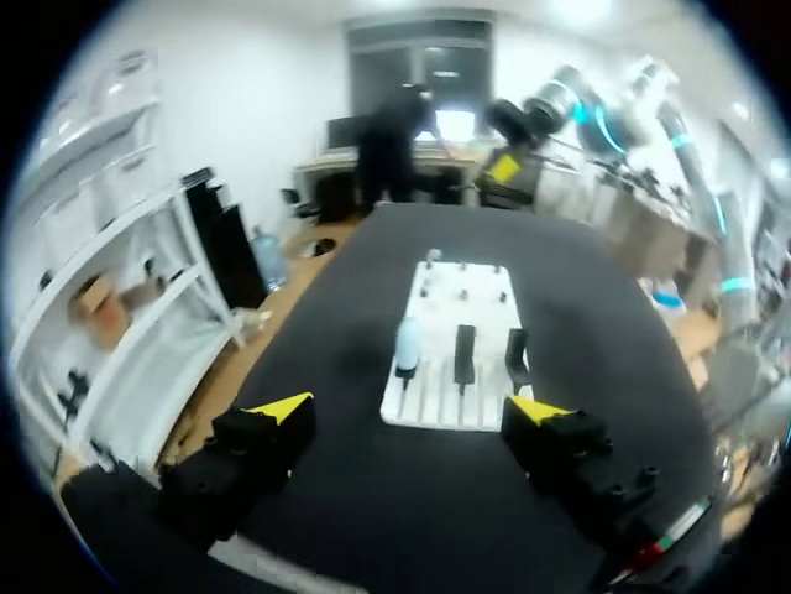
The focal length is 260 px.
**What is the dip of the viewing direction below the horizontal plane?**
37 deg

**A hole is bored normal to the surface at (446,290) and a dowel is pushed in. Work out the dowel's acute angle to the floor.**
90 deg

